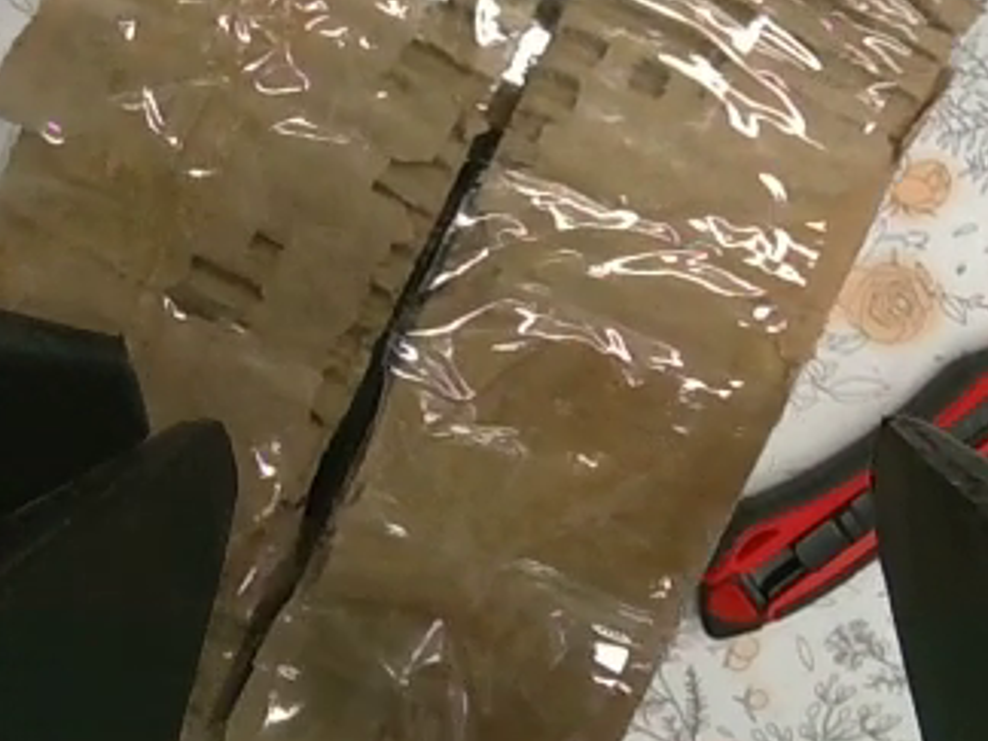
Depth to the red-and-black cutter, please. Use inches.
Answer:
15.2 inches
L/R offset to the red-and-black cutter from the tips, in inches?
Answer:
right by 3.0 inches
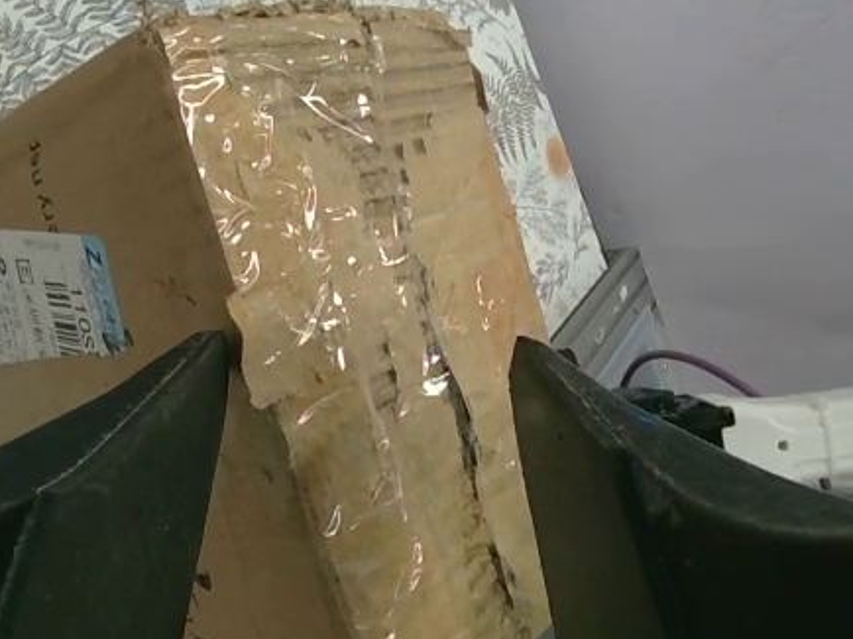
Depth to the box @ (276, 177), please. Use inches.
Answer:
6.0 inches
L/R offset to the box from the tips, in inches?
Answer:
left by 0.7 inches
